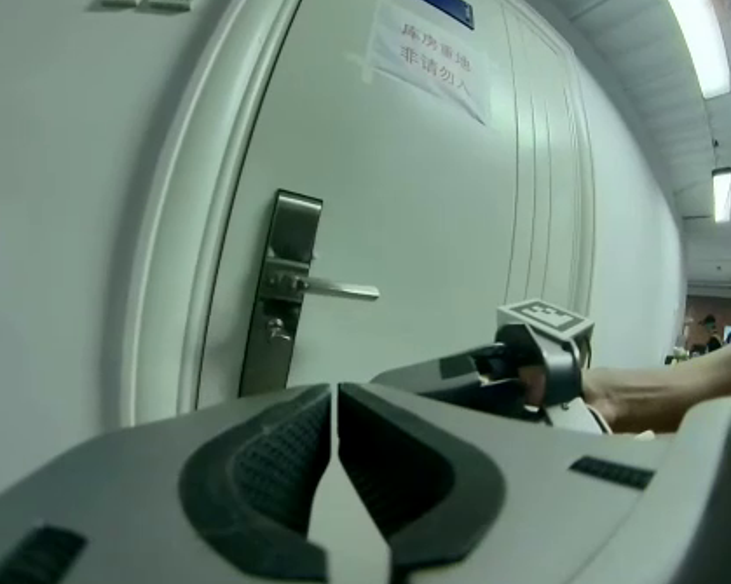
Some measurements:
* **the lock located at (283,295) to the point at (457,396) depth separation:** 17.8 cm
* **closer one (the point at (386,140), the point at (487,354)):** the point at (487,354)
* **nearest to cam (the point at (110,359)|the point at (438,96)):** the point at (110,359)
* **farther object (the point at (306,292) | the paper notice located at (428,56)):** the paper notice located at (428,56)
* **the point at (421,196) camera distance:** 43.1 cm
